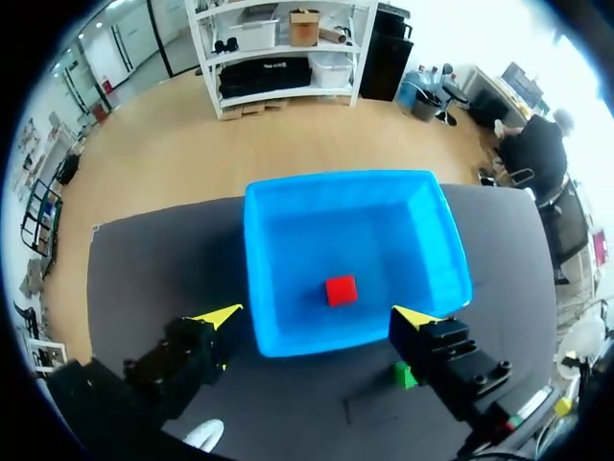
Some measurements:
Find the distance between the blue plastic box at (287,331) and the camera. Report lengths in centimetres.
approximately 21.0 cm
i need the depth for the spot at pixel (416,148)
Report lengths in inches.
approximately 50.7 in
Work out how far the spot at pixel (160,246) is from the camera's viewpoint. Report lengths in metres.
approximately 0.242 m
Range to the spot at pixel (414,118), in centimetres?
approximately 142.8 cm
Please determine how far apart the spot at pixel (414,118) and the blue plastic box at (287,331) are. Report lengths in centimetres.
approximately 190.6 cm
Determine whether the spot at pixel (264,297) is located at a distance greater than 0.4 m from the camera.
no
